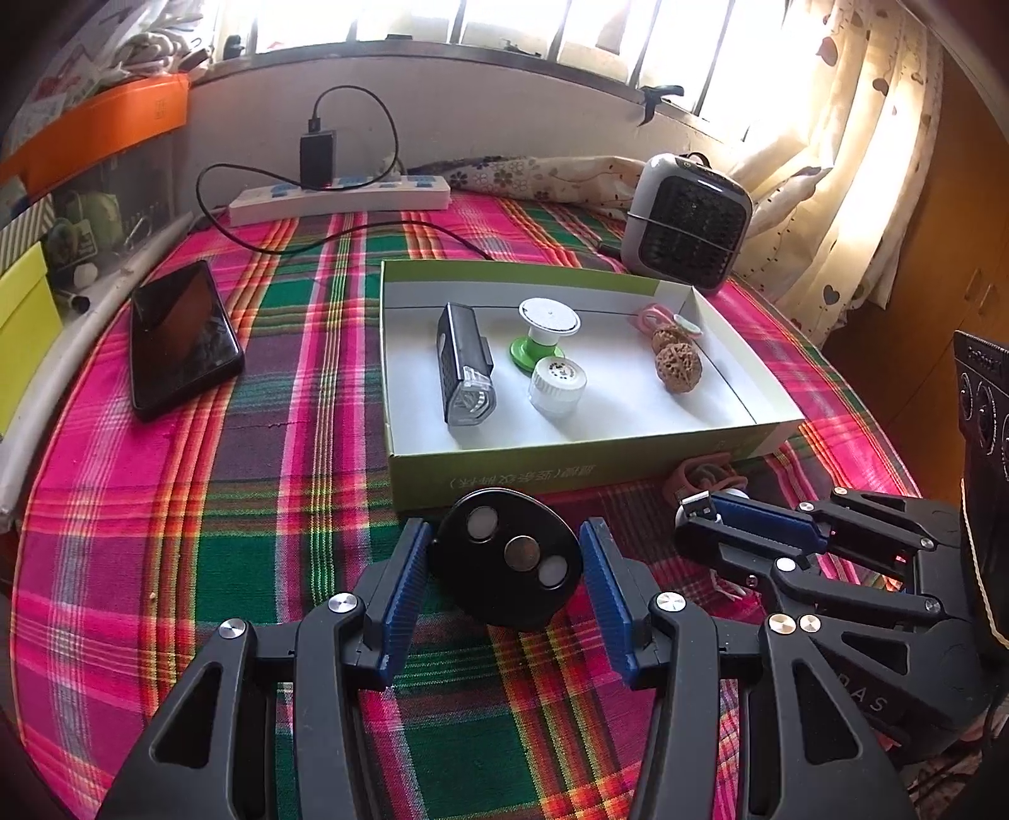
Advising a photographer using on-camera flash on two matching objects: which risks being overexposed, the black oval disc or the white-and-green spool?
the black oval disc
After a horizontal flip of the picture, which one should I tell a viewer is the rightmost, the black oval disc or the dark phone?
the dark phone
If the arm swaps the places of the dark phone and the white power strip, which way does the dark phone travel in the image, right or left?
right
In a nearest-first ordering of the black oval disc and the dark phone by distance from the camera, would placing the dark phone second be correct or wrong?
correct
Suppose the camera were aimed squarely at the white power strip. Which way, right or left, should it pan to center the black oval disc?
right
